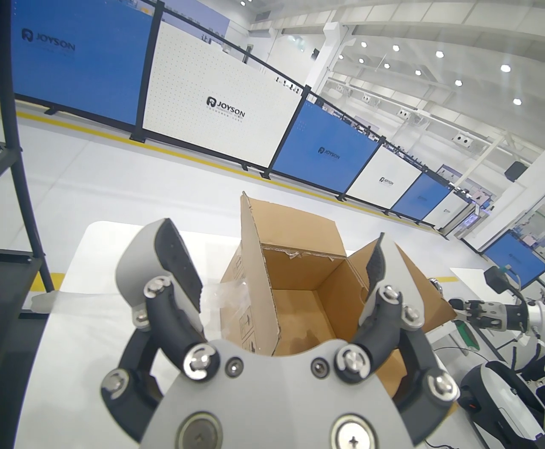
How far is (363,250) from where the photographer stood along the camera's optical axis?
0.528 meters

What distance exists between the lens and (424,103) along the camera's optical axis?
5756 mm

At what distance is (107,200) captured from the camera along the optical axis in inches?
53.15

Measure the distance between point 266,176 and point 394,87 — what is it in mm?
6189

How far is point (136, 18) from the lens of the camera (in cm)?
149.7

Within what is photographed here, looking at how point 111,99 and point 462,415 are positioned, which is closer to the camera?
point 462,415

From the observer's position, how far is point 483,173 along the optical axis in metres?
5.067

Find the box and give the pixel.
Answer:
(298,272)

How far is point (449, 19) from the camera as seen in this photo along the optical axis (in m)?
3.787

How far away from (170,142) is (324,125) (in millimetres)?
1830

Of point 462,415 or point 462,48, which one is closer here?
point 462,415

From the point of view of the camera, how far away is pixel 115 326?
33.5cm

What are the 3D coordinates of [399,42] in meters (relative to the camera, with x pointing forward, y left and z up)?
(5.171, -3.295, 5.018)

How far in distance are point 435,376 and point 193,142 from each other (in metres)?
2.574

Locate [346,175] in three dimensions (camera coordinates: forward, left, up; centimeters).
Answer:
(319.6, -107.5, 77.8)

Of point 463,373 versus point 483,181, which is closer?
point 463,373

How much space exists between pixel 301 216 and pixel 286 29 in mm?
7399

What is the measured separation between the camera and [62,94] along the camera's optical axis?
5.373ft
